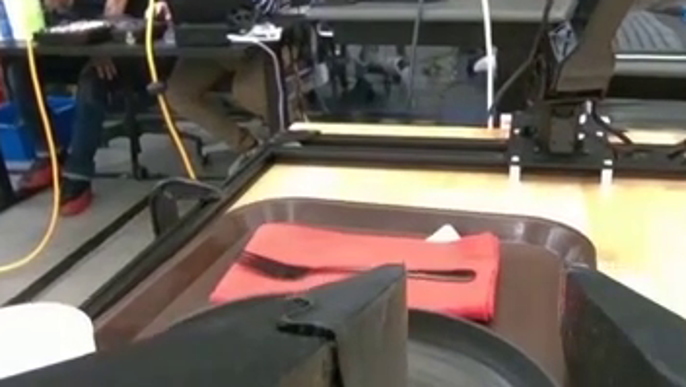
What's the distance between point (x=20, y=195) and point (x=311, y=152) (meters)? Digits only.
2.37
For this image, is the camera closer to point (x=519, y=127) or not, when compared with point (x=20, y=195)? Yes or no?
yes
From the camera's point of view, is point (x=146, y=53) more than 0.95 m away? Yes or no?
yes
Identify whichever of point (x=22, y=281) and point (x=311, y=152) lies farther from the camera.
point (x=22, y=281)
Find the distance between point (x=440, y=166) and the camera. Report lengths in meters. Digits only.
0.76
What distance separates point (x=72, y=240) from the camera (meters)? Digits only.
2.41
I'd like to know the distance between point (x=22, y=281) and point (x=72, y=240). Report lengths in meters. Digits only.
0.28
